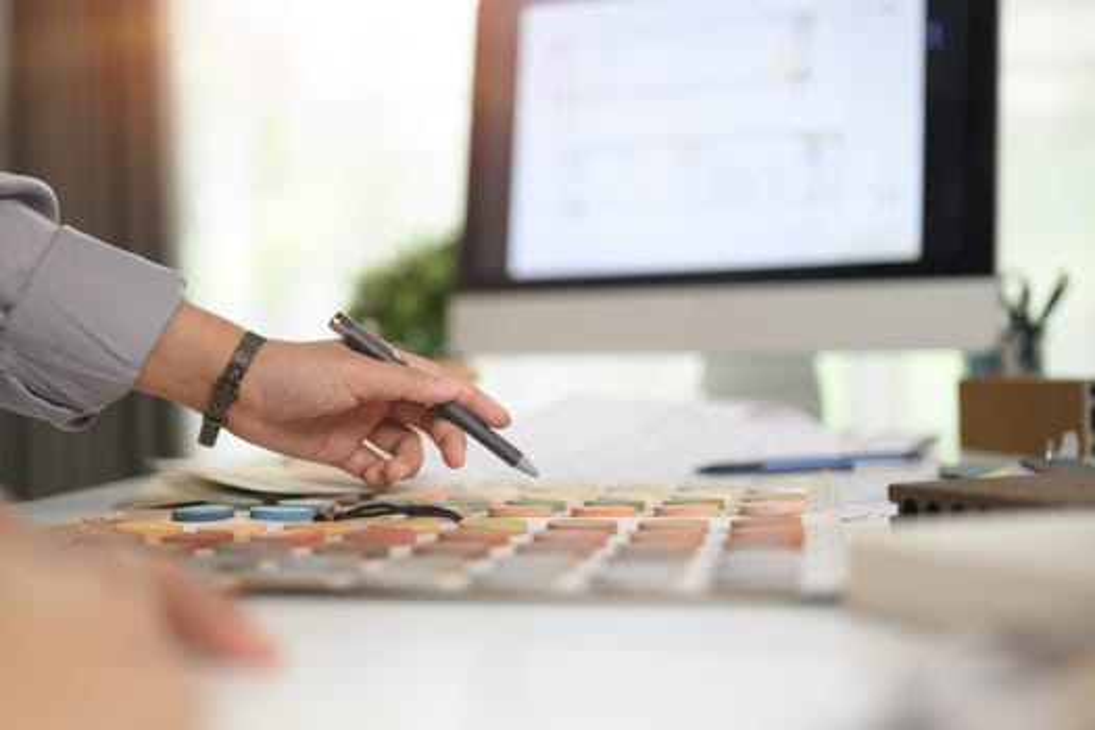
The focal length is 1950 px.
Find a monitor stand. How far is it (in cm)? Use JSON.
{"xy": [764, 380], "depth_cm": 158.1}
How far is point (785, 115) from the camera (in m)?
1.387
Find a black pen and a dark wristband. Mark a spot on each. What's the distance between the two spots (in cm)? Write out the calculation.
Black pen: at (443, 409), depth: about 106.4 cm
Dark wristband: at (228, 388), depth: about 109.1 cm
Difference in the image plane: about 12.2 cm
Depth difference = 109.1 - 106.4 = 2.7 cm
Distance = sqrt(difference in the image plane^2 + depth difference^2) = sqrt(12.2^2 + 2.7^2) = 12.5 cm
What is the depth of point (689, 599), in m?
0.781
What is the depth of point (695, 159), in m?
1.414
